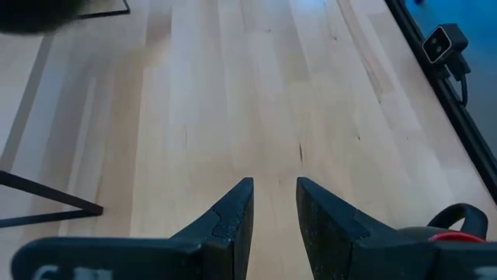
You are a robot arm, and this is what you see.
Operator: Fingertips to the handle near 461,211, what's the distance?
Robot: 25.2 cm
